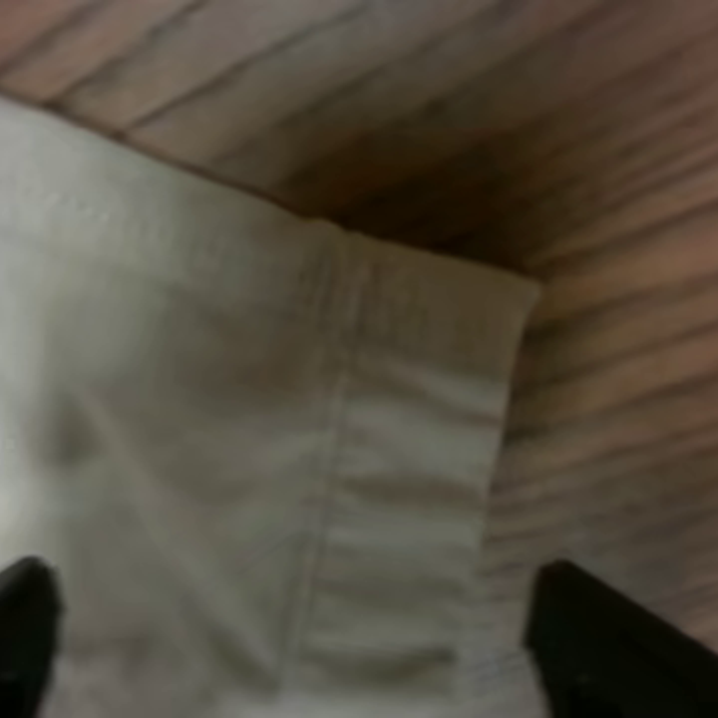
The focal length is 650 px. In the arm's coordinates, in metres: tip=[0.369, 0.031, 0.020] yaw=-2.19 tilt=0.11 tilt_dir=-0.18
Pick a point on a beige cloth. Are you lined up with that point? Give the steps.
Beige cloth: pixel (22, 350)
Where the gripper would land: (300, 493)
Gap right in the image ≈ -0.051 m
Gap up in the image ≈ 0.026 m
Image right, in the arm's axes = (cos(yaw), sin(yaw)) = (cos(-2.19), sin(-2.19)) = (-0.580, -0.814)
Image up, in the arm's axes = (-sin(yaw), cos(yaw)) = (0.814, -0.580)
Move = gap right × image right + gap up × image up = -0.051 × (-0.580, -0.814) + 0.026 × (0.814, -0.580) = (0.051, 0.026) m
Goal = tip + move = (0.369, 0.031) + (0.051, 0.026) = (0.420, 0.057) m
Distance to move = √(0.051² + 0.026²) = 0.057 m
Lined up (within 0.02 m)? 0.057 ≥ 0.02, so no
